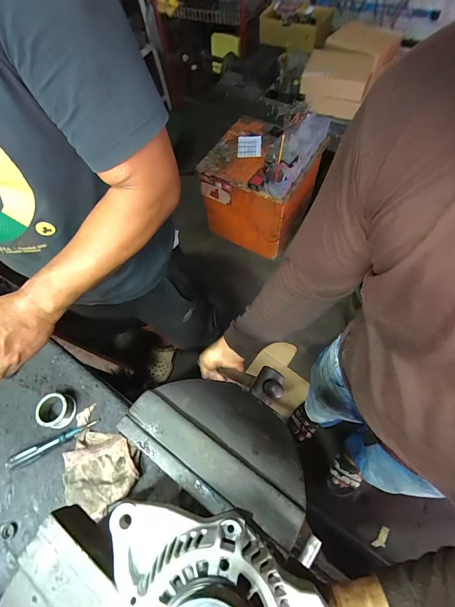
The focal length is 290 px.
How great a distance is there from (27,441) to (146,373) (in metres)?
0.786

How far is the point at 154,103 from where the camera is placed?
0.365m

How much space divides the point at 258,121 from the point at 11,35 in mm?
1412

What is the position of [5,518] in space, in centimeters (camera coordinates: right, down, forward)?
(-38.3, 36.9, 49.6)

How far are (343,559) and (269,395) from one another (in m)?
0.960

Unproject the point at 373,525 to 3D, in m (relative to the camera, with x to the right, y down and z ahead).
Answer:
(0.527, 0.803, 1.040)

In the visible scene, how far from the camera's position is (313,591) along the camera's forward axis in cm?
21.9

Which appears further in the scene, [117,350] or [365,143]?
[117,350]

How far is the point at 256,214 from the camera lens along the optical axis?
1389mm

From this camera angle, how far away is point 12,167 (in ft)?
1.120

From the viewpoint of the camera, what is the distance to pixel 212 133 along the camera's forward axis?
1651 mm

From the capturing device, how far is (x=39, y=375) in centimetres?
60.7

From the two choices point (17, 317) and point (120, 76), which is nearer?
point (120, 76)

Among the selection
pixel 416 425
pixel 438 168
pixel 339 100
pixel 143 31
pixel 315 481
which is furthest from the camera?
pixel 143 31

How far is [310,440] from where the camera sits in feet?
3.819

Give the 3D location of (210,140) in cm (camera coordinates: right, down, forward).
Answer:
(-9.9, -95.9, 169.4)

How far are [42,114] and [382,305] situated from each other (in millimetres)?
410

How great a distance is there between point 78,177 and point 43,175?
7.0 cm

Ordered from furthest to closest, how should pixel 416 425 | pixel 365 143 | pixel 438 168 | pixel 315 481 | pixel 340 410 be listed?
1. pixel 315 481
2. pixel 340 410
3. pixel 416 425
4. pixel 365 143
5. pixel 438 168

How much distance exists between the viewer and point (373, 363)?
35.0cm

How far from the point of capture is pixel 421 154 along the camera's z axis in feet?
0.667

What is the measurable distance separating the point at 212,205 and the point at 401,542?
1.583 m

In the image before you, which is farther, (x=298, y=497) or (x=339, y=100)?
(x=339, y=100)
